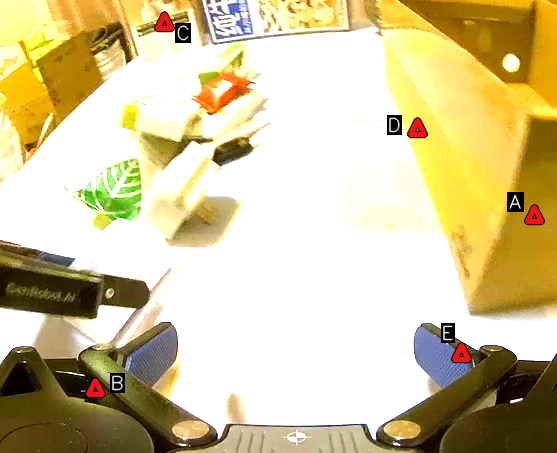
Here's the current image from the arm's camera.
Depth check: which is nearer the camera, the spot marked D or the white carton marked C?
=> the spot marked D
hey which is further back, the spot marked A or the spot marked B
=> the spot marked A
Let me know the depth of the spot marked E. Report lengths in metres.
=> 0.091 meters
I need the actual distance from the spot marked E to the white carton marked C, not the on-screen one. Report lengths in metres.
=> 0.727 meters
